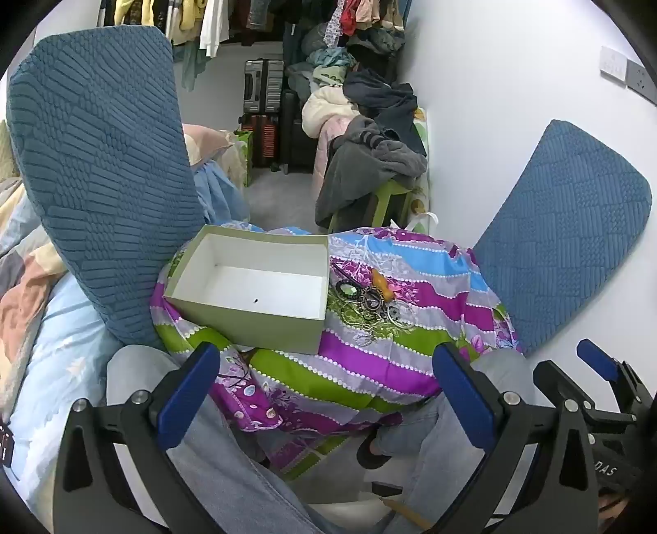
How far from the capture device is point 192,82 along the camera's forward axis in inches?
47.24

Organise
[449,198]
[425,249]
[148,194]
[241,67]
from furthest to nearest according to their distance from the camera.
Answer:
[241,67], [449,198], [425,249], [148,194]

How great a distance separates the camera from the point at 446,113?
84.6 cm

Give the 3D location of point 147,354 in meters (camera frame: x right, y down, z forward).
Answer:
(-0.225, 0.106, 0.249)

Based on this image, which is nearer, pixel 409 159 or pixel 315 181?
pixel 409 159

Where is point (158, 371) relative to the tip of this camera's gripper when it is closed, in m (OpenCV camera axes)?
(-0.199, 0.086, 0.106)

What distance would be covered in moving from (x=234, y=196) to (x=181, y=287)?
0.431m

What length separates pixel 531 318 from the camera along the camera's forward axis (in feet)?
1.348

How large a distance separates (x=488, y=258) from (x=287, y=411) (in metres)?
0.608

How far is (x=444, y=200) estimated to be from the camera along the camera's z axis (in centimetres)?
93.2

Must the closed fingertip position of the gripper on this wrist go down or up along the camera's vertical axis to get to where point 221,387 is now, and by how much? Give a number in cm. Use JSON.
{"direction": "down", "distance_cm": 13.1}

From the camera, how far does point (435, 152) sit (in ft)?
3.175

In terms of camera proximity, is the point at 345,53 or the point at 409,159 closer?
the point at 409,159

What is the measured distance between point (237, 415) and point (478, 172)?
36.76 inches

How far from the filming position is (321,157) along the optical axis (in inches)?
49.11

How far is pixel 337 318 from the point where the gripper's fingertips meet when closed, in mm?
317

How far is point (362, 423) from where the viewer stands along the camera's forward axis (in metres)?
0.450

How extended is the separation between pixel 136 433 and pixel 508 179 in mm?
845

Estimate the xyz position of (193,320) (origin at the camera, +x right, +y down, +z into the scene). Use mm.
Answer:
(-201, 76, 343)

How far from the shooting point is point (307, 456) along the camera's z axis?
1.918 ft

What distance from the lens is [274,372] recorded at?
0.370 m

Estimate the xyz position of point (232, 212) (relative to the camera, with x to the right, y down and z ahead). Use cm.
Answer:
(-29.5, -18.7, 75.2)

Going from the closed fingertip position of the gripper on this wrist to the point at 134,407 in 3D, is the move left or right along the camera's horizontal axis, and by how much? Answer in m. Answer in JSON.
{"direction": "left", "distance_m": 0.063}

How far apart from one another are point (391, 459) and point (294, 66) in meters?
2.250

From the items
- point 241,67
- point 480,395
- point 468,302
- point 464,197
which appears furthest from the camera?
point 241,67

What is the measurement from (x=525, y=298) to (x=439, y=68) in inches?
43.49

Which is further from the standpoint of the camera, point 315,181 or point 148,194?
point 315,181
